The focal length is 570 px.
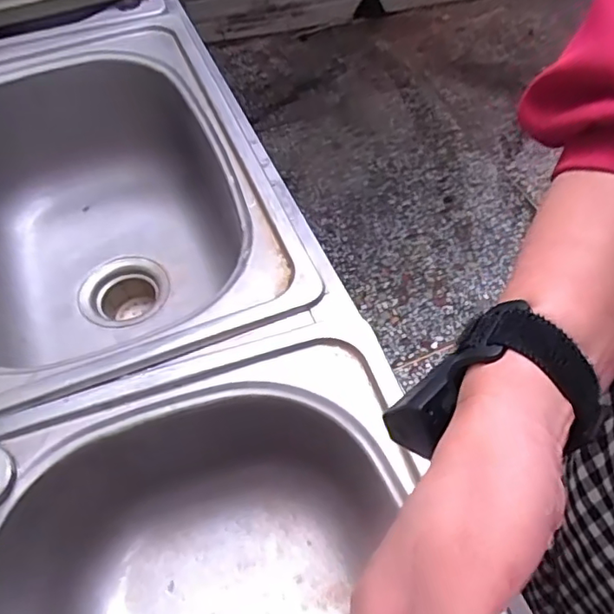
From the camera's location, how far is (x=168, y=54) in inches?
29.37

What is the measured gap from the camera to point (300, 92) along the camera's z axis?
79.37 inches

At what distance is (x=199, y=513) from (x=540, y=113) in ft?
1.371

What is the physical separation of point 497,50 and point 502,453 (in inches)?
80.52

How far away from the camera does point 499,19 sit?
2.031 metres

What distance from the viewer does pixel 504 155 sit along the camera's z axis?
1.703m

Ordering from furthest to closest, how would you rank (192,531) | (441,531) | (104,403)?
(192,531) → (104,403) → (441,531)

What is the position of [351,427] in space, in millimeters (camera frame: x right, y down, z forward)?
(35, 93, 416)

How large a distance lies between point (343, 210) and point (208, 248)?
948 millimetres

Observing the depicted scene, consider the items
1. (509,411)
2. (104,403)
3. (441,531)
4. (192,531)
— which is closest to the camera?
(441,531)

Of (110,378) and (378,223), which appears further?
(378,223)

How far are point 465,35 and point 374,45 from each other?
30.3 centimetres

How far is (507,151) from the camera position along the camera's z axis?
5.599 ft

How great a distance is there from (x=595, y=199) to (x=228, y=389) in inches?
11.50

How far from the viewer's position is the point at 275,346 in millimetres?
458

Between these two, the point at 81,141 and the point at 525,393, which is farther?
the point at 81,141

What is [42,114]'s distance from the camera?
762 mm

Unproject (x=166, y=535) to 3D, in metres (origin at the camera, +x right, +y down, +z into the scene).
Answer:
(-0.127, 0.212, 0.505)

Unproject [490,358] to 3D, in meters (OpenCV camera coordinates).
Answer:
(0.073, 0.022, 0.221)

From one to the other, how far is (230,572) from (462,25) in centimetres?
203.8

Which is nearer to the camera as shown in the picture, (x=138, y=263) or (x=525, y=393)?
(x=525, y=393)

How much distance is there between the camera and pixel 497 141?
172.8 centimetres

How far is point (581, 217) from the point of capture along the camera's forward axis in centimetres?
25.7
